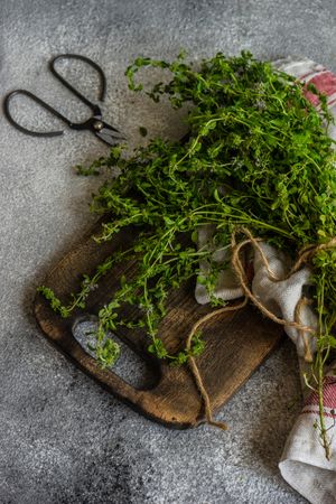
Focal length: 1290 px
Input: How wide must the gripper open to fit around the scissor handle loop @ (x=72, y=87) in meters? Answer in JSON.
Output: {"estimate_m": 0.04}
Input: would the cutting board handle hole be more than 0.07 meters across
Answer in JSON.
Output: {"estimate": false}
Input: What length does the scissor handle loop @ (x=72, y=87) have in meters? Answer in JSON.
Output: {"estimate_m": 0.07}
Input: How far from the camera would you say the cutting board handle hole is in meters? Answer in JSON.
Output: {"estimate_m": 1.26}
Input: Guess the length of the cutting board handle hole. In meters, please. Answer in JSON.
Output: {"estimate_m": 0.10}
